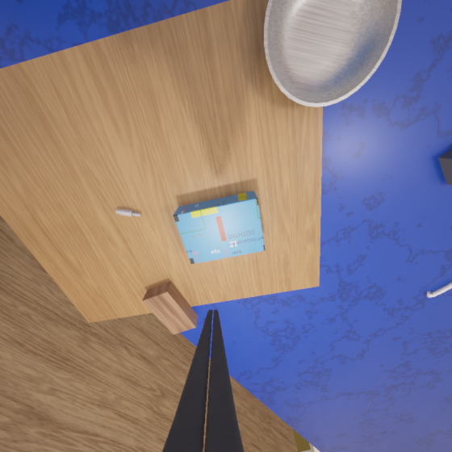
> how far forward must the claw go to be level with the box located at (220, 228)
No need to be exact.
107 millimetres
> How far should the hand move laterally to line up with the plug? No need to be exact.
120 millimetres to the left
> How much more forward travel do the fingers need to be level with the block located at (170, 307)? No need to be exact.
121 millimetres
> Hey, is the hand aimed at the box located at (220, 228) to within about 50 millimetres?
yes
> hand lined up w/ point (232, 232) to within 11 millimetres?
no
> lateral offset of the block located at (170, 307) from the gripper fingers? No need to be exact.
80 millimetres to the left
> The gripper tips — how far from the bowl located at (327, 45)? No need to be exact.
262 millimetres
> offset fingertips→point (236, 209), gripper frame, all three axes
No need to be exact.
23 millimetres to the right, 46 millimetres up, 105 millimetres forward
